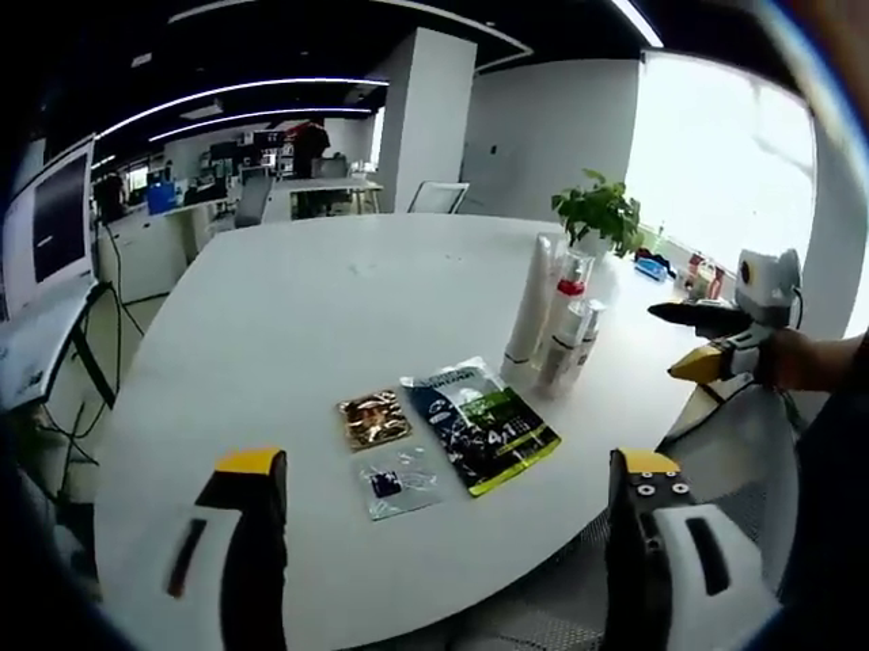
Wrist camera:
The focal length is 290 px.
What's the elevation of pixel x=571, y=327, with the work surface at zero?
It's 0.104 metres up.

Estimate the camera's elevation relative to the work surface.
The camera is at 0.237 metres.

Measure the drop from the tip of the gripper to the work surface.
I'd estimate 0.128 metres.

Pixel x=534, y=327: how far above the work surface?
It's 0.083 metres up.

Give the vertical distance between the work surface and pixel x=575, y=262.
Its height is 0.156 metres.

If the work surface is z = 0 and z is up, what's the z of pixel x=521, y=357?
Its height is 0.040 metres.

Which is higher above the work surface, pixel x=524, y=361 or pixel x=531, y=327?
Pixel x=531, y=327 is higher.

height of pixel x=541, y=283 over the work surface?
It's 0.137 metres up.

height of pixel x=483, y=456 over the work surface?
Its height is 0.000 metres.

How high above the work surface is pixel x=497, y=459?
Its height is 0.000 metres.

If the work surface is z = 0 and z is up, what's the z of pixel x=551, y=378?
Its height is 0.036 metres.

